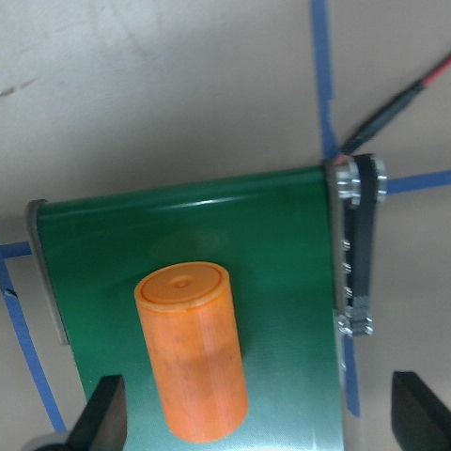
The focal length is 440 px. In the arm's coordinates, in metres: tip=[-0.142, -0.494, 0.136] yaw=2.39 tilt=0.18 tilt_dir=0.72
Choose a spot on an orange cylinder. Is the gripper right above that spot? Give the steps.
Orange cylinder: pixel (185, 298)
Spot straight below the gripper: (246, 291)
Gap right in the picture ≈ -0.028 m
Gap up in the picture ≈ 0.016 m
Picture right, in the arm's axes = (cos(yaw), sin(yaw)) = (cos(2.39), sin(2.39)) = (-0.731, 0.683)
Picture up, in the arm's axes = (-sin(yaw), cos(yaw)) = (-0.683, -0.731)
Move = gap right × picture right + gap up × picture up = -0.028 × (-0.731, 0.683) + 0.016 × (-0.683, -0.731) = (0.010, -0.031) m
Goal = tip + move = (-0.142, -0.494) + (0.010, -0.031) = (-0.132, -0.525) m
Distance to move = √(0.010² + (-0.031)²) = 0.033 m
Lined up (within 0.02 m)? 0.033 ≥ 0.02, so no
